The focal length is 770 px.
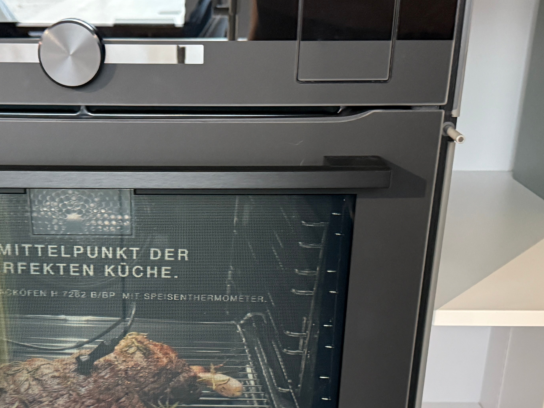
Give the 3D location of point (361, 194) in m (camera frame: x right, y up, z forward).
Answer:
(0.08, 0.01, 0.73)

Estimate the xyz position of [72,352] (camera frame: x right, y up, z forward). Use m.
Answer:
(-0.20, -0.15, 0.75)

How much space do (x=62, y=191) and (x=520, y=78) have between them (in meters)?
0.79

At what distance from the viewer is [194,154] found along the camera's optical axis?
2.33 feet

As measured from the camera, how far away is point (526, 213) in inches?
42.8

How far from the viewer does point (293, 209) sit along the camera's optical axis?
73 cm

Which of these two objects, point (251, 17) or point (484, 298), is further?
point (484, 298)

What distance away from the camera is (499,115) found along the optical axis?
124 centimetres

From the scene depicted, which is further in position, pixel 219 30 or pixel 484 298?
pixel 484 298

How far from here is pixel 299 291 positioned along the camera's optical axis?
2.49 ft

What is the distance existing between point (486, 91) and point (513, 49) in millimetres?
69

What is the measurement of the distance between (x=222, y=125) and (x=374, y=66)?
5.6 inches

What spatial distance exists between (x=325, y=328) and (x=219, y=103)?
246mm

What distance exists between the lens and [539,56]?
1.17m

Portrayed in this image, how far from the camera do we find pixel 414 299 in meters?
0.76

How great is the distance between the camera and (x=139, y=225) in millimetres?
725

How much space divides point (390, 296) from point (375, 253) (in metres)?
0.05

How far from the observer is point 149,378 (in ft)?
2.53

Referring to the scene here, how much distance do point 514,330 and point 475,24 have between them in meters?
0.49

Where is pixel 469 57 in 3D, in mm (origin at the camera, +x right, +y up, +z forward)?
(291, 215, 1217)
